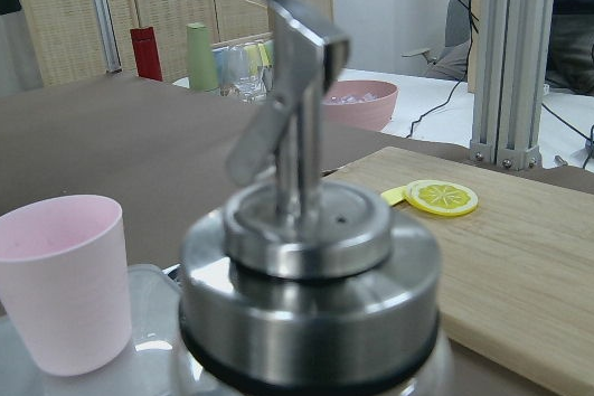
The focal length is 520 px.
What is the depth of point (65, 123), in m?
1.01
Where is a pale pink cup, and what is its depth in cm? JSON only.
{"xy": [52, 255], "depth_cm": 24.7}
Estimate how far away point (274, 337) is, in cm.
18.0
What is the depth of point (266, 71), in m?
1.26
